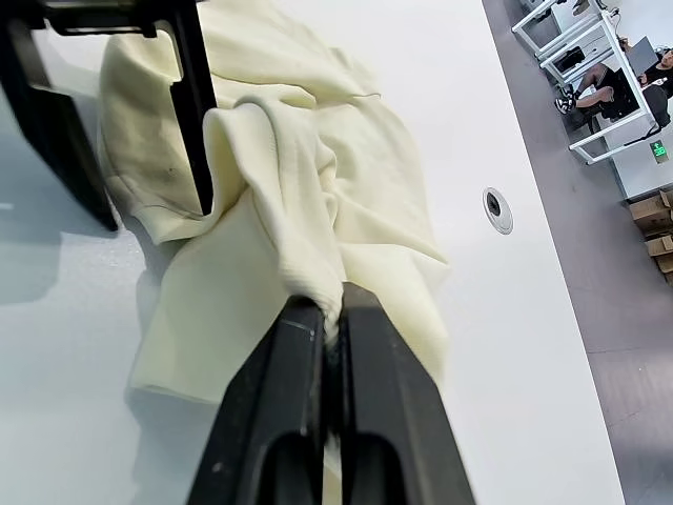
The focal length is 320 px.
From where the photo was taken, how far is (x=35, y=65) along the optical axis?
0.110 metres

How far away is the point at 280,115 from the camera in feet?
0.367

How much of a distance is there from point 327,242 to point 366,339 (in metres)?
0.041

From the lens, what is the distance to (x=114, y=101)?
15.2 cm

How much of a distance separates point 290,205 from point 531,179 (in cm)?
48.3

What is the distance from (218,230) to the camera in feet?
0.402

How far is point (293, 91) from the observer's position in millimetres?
216

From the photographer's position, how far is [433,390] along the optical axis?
61 mm

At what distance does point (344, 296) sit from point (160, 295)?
0.340ft

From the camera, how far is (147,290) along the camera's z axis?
0.142m

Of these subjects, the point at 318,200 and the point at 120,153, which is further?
the point at 120,153

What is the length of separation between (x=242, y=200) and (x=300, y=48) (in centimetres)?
18.8

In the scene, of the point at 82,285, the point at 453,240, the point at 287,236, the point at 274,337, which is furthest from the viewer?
the point at 453,240

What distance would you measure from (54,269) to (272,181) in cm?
9.7

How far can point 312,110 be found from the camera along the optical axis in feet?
0.745

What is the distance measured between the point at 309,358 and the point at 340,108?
22.4 centimetres

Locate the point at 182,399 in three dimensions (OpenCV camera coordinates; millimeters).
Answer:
(-65, 54, 135)

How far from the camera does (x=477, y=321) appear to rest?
288mm

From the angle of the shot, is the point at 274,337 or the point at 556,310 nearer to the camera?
the point at 274,337

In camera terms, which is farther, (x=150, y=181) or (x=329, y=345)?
(x=150, y=181)

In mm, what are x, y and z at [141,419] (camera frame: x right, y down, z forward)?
(-76, 58, 125)

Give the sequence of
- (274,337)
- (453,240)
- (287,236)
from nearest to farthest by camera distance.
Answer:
(274,337)
(287,236)
(453,240)

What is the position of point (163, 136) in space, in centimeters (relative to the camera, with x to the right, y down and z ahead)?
(-8.6, -6.8, 16.1)
